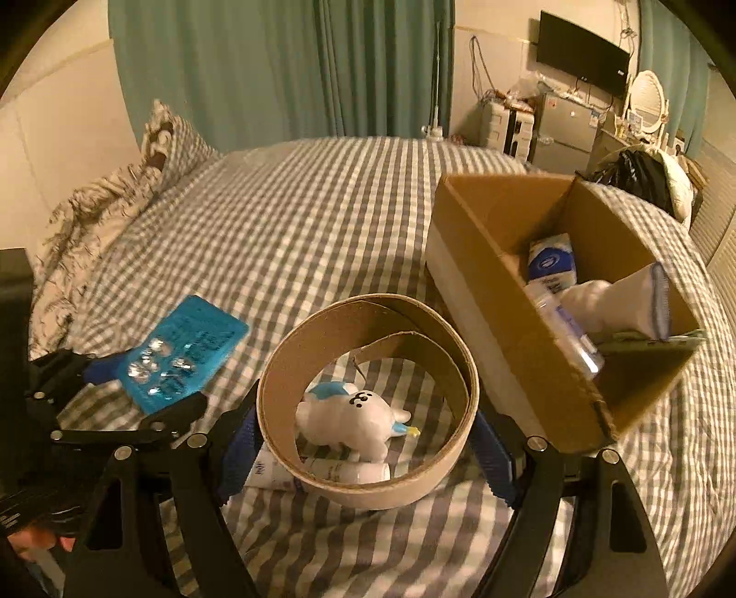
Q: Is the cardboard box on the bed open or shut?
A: Open
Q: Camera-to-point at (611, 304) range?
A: about 16.8 cm
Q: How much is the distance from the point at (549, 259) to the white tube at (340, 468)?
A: about 26.4 cm
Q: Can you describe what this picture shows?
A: A black gripper holds a cardboard ring over a checked bedspread, with a small white toy visible through the ring, a blue blister pack to the left and a cardboard box of items to the right.
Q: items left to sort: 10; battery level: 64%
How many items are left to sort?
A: 10 items
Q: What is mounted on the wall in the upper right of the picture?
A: It is a black flat-screen TV.
